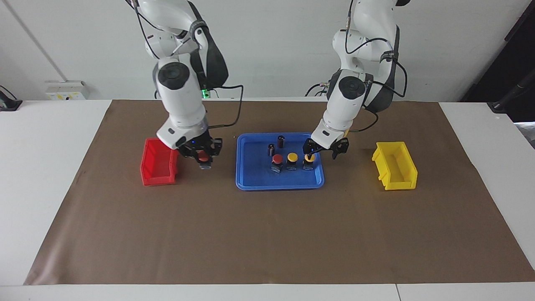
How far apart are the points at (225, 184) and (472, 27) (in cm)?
187.4
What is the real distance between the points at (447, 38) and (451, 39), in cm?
2.9
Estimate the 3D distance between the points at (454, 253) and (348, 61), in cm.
86.6
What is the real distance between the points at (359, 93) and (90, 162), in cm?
102.4
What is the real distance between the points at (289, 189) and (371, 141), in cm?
42.8
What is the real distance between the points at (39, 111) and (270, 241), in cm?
119.9
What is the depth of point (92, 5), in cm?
144.3
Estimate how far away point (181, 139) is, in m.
0.641
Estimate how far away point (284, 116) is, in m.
1.185
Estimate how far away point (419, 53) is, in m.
1.790
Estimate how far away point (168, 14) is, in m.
0.673
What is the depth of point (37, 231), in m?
0.859
